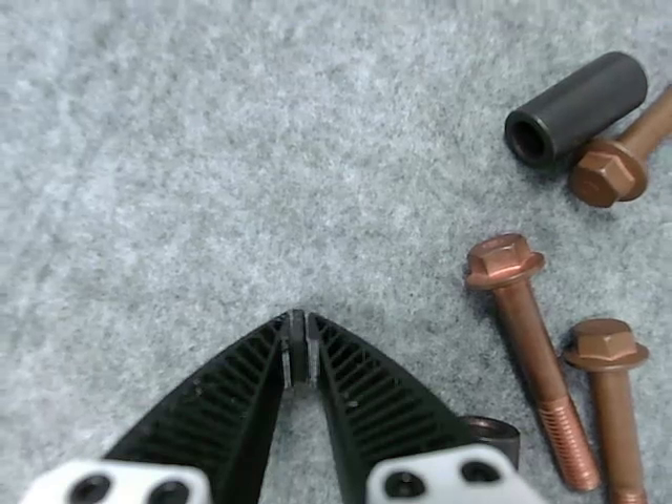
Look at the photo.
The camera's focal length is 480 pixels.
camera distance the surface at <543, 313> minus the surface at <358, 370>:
3 cm.
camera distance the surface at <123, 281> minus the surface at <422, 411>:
3 cm.
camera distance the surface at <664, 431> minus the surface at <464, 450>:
6 cm.
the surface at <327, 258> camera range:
12 cm.
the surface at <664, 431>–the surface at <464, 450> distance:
10 cm.
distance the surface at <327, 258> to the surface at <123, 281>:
5 cm.
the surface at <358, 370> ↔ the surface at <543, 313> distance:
6 cm.
